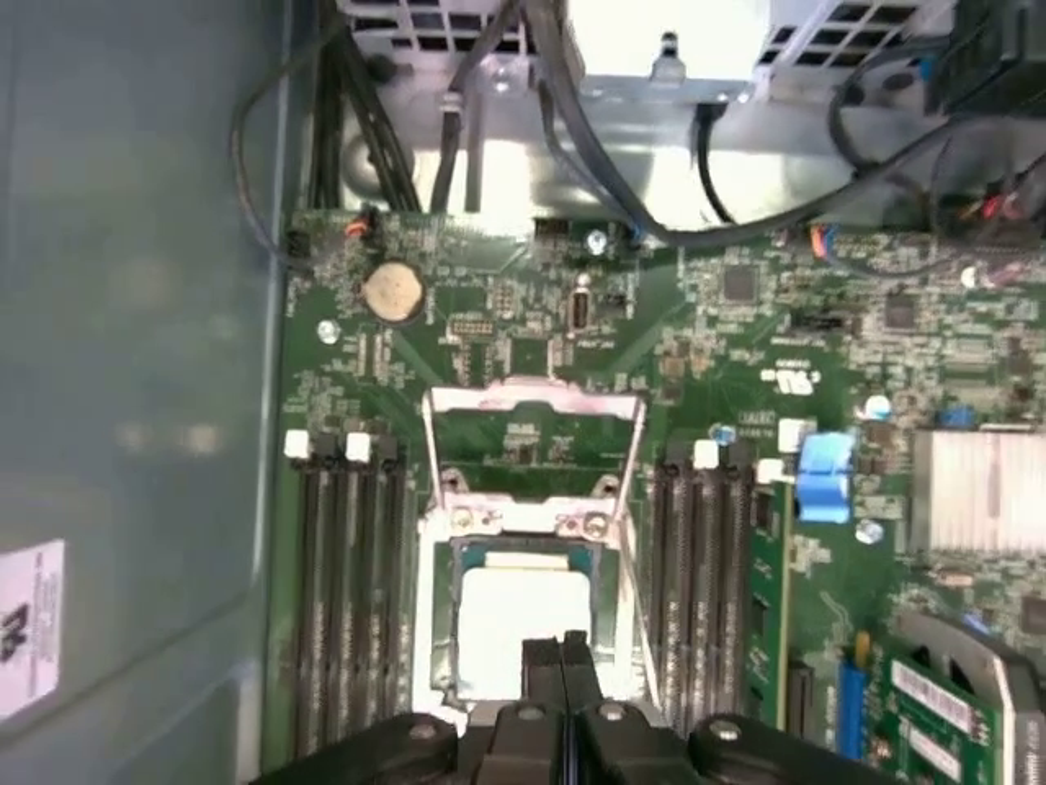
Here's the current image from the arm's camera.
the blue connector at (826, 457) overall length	31 millimeters
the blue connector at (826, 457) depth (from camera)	224 millimeters
